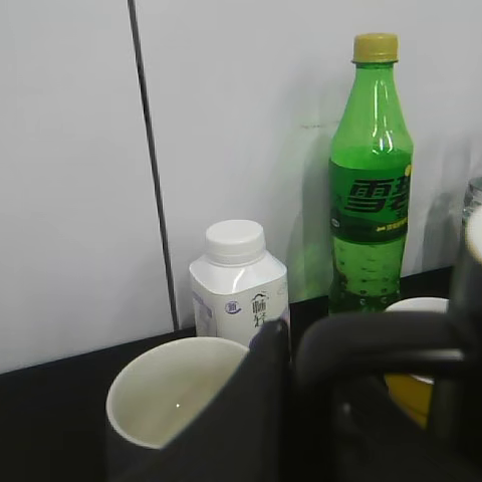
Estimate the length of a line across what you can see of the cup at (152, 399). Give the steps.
Physical span ≈ 7.2 cm
Edge pixels: (107, 437), (224, 340)
Span in pixels = √((224 - 107)² + (437 - 340)²) = 152 px
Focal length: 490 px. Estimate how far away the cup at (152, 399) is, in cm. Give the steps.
Depth = focal length · physical span / span in pixels = 490 · 7.2 / 152 = 23.2 cm
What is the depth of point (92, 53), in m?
0.315
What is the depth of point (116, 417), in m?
0.217
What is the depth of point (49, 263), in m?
0.350
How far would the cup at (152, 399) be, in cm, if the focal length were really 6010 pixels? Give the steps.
Depth = focal length · physical span / span in pixels = 6010 · 7.2 / 152 = 284.7 cm
